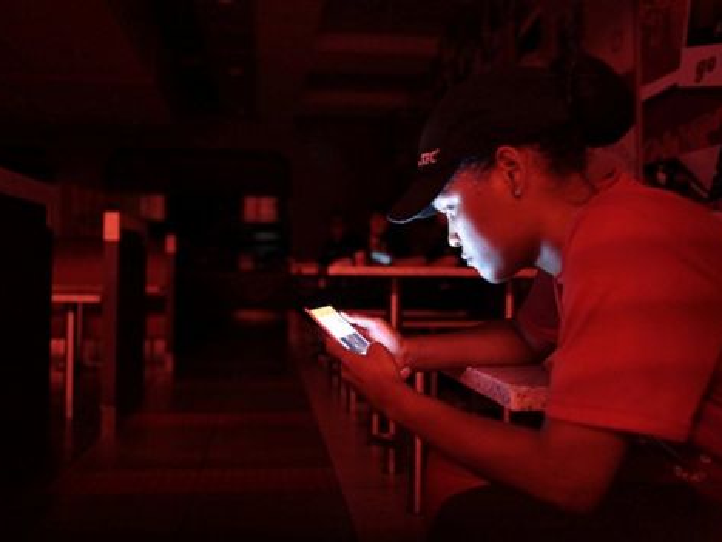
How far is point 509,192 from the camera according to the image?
0.80 m

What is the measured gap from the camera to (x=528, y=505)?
0.79 m

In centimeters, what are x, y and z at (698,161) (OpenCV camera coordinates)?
(113, -37, 225)

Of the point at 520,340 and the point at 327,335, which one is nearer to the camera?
the point at 327,335

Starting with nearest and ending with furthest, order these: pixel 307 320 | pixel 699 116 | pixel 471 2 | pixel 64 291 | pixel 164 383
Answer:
pixel 307 320 → pixel 699 116 → pixel 64 291 → pixel 164 383 → pixel 471 2

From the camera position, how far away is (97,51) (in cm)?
516

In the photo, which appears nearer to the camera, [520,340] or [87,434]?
[520,340]

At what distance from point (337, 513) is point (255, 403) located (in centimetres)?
193

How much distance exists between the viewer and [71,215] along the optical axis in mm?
8354

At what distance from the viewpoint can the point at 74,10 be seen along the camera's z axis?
14.3 ft

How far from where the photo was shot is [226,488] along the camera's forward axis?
7.79 ft

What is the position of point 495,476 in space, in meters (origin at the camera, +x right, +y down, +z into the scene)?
(0.13, 0.20, 0.66)

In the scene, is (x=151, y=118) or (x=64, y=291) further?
(x=151, y=118)

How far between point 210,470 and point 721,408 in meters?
2.26

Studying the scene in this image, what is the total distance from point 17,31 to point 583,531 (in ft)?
17.2

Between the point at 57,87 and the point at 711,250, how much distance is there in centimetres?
666

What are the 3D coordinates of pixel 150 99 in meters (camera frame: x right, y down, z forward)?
(-2.18, -1.77, 6.69)

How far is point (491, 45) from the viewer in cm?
499

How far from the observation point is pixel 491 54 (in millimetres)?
4974

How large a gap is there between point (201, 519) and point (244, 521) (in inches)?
5.5

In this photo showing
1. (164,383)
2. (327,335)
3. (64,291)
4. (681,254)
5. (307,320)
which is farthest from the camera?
(164,383)

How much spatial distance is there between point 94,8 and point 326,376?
3055 mm

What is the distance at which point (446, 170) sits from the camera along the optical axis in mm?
798
